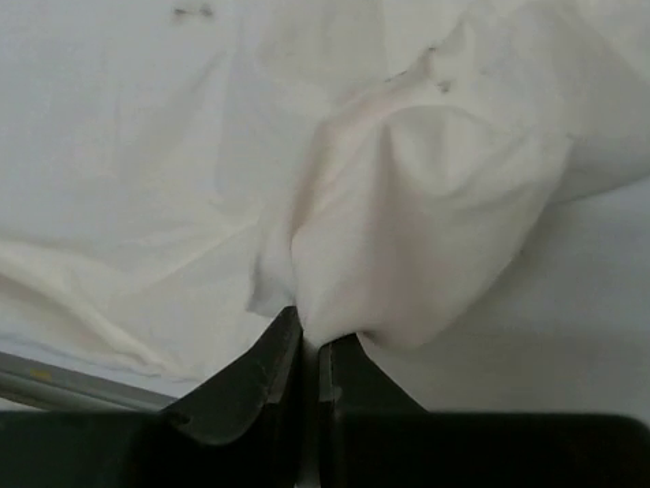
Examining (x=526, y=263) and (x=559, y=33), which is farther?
(x=526, y=263)

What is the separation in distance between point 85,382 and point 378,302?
227 millimetres

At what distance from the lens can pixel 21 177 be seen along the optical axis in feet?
0.881

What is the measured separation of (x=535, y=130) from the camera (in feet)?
0.492

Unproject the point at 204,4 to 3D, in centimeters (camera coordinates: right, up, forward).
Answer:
(-4.5, 9.0, 20.5)

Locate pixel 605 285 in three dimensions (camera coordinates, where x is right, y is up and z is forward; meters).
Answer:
(0.091, -0.013, 0.170)

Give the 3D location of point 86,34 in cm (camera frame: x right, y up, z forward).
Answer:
(-10.0, 8.8, 22.9)

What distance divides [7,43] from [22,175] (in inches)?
2.41

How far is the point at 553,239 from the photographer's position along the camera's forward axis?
17.1cm

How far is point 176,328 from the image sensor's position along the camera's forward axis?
24.0cm

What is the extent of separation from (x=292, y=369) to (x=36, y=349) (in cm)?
24.7

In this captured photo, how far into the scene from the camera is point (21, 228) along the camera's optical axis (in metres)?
0.278

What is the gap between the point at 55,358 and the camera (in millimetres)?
296

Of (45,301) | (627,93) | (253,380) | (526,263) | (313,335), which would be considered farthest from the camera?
(45,301)

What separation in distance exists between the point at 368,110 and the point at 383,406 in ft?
0.375

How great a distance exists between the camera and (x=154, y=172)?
23.6cm

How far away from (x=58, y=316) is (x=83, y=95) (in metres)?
0.110

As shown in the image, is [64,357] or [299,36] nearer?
[299,36]

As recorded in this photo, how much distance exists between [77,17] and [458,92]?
167mm

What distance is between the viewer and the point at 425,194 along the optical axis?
5.89 inches

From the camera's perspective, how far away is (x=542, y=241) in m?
0.172

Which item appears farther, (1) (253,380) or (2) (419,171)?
(2) (419,171)

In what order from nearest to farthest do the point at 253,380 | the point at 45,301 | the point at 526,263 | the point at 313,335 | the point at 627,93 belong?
the point at 253,380
the point at 313,335
the point at 627,93
the point at 526,263
the point at 45,301
